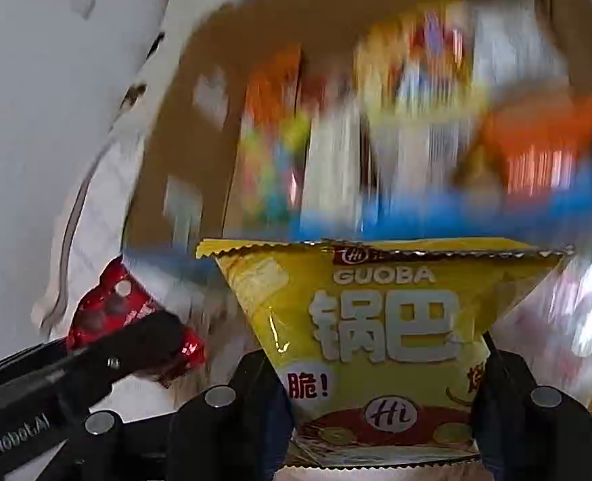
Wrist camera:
The distance of point column 219, row 127 from the yellow crisp bag at column 385, row 346 is about 319mm.
The yellow crisp bag at column 385, row 346 sits 90mm from the camera.
Weighing point column 82, row 376 against point column 219, row 127 for camera distance, the nearer is point column 82, row 376.
The image puts point column 274, row 222 at a depth of 327mm.
Looking through the camera, point column 237, row 91 is about 388mm away.
